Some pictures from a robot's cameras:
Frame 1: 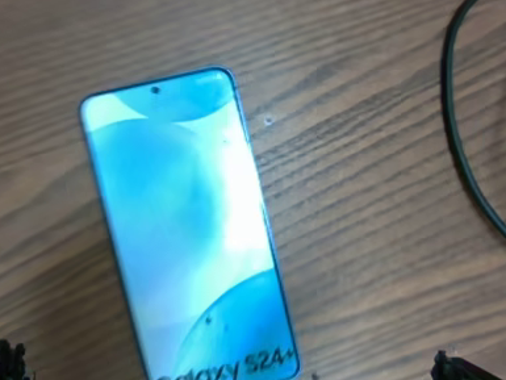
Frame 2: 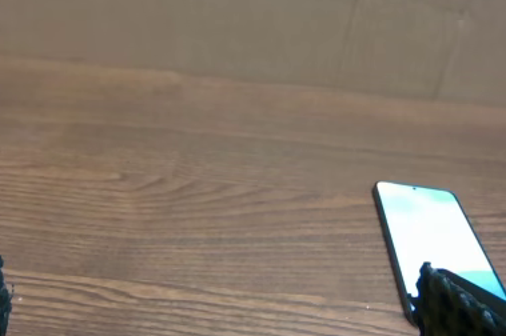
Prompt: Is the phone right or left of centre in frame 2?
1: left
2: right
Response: 2

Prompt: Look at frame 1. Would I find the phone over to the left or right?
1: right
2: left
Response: 2

